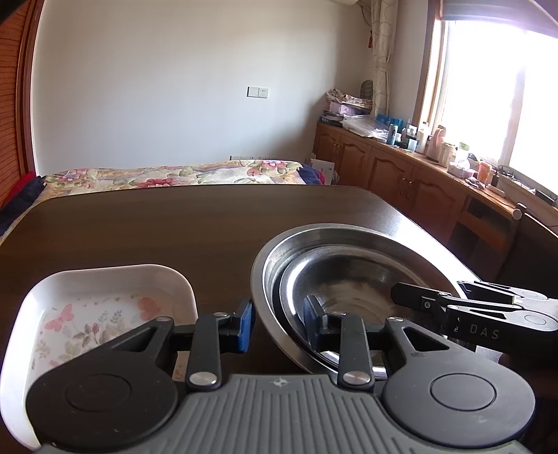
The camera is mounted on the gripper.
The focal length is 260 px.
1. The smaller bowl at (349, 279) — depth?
about 0.216 m
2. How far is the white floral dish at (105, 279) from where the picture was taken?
about 0.175 m
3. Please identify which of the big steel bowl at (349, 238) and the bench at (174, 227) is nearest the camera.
the big steel bowl
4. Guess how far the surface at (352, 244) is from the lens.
about 0.225 m
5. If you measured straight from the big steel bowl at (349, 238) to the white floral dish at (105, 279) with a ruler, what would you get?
about 0.211 m
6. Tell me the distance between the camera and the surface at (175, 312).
about 0.180 m
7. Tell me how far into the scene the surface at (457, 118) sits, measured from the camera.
about 1.383 m
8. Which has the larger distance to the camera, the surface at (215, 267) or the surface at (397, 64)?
the surface at (397, 64)
